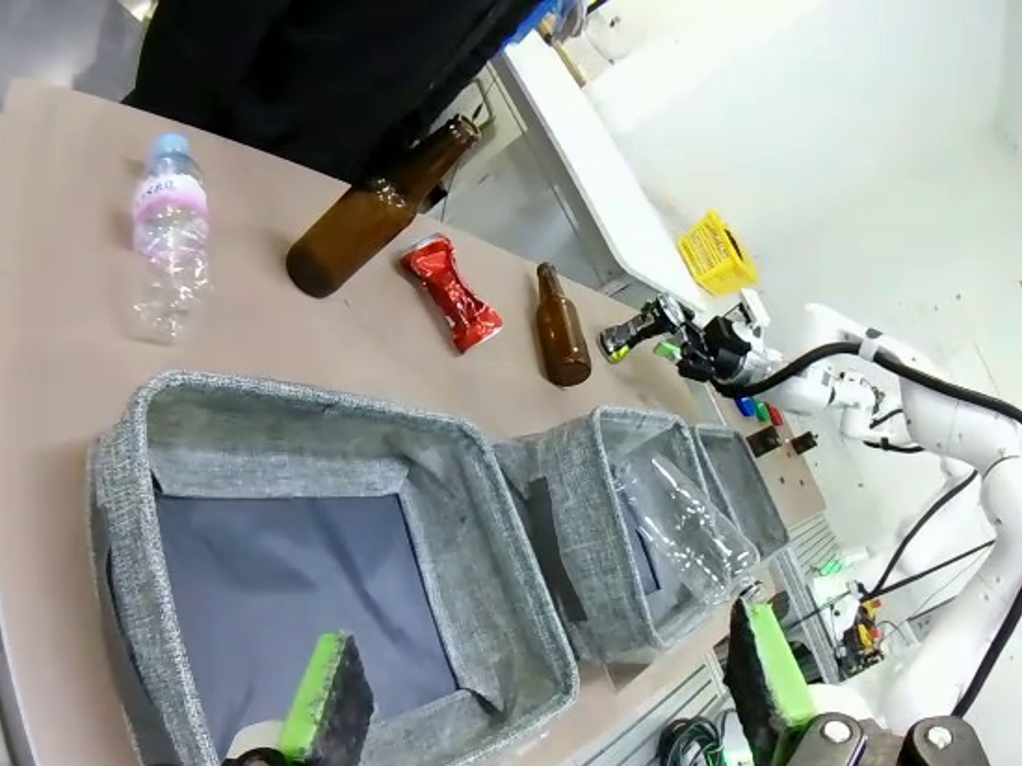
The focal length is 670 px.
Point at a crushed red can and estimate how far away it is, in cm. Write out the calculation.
Pixel: (472, 320)
Edges: (419, 242), (484, 341)
Span in pixels = sqrt((484 - 419)^2 + (341 - 242)^2) = 118 px
True span: about 12.1 cm
Depth = focal length * true span / span in pixels = 670 * 12.1 / 118 = 68.7 cm
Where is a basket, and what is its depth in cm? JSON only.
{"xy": [229, 482], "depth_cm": 38.3}
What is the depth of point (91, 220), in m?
0.38
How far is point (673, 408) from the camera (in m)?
1.17
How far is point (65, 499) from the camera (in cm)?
30.2
